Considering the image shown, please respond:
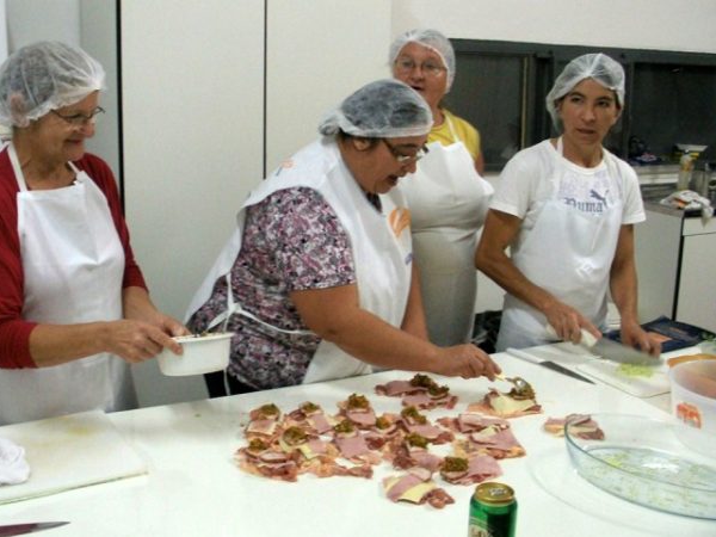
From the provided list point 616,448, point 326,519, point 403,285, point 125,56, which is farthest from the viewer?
point 125,56

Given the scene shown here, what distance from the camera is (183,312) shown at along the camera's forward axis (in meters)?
2.63

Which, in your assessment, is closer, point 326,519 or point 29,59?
point 326,519

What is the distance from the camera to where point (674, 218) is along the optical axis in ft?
12.4

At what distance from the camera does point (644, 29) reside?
4.15 meters

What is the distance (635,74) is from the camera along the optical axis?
423cm

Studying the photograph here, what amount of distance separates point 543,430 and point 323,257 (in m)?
0.57

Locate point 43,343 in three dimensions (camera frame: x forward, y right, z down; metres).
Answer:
(1.45, -0.59, 0.14)

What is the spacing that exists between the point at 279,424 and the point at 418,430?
276 millimetres

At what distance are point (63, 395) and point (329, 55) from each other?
60.0 inches

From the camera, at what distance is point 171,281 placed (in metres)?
2.59

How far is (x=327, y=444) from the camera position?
148 centimetres

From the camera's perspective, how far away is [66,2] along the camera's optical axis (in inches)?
108

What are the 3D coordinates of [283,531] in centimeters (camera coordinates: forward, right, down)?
(120, -11, 40)

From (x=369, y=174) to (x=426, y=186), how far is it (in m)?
0.55

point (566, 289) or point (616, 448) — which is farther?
point (566, 289)

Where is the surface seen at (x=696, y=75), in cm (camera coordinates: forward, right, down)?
(446, 189, -108)

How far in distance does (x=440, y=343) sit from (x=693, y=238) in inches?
76.2

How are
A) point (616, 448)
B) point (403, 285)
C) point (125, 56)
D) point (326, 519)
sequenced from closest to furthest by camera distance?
point (326, 519)
point (616, 448)
point (403, 285)
point (125, 56)

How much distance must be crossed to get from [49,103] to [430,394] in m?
1.01

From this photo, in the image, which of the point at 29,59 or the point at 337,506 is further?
the point at 29,59

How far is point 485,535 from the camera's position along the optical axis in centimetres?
103

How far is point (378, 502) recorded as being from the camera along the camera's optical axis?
4.26ft
